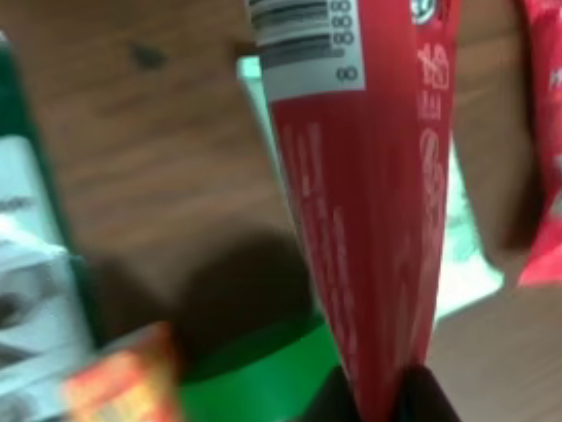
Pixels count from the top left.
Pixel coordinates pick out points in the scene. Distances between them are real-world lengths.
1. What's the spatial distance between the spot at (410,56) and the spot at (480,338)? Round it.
25 centimetres
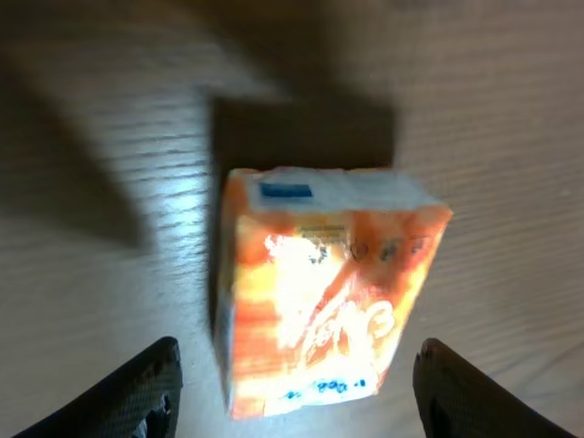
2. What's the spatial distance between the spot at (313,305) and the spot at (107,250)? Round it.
5 centimetres
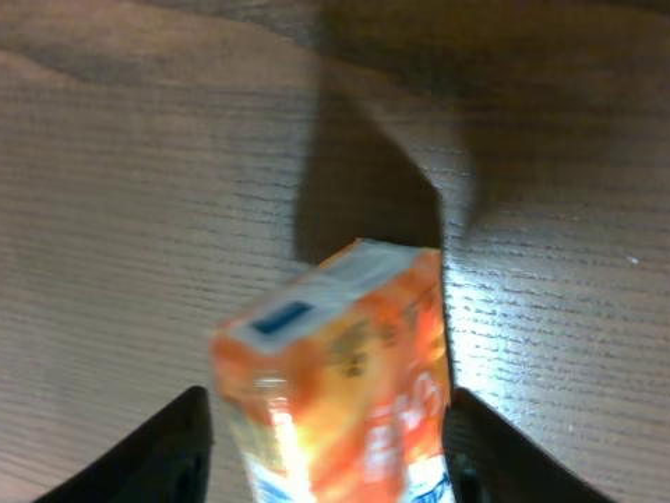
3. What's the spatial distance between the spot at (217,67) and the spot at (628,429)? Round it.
14 centimetres
